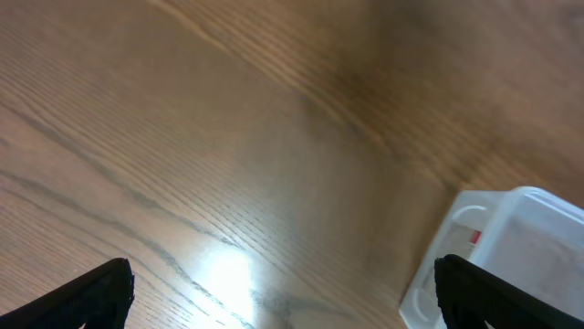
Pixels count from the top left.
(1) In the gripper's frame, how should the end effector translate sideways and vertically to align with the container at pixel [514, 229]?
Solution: 25.6 cm to the right; 14.5 cm down
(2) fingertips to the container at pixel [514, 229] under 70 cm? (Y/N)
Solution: Y
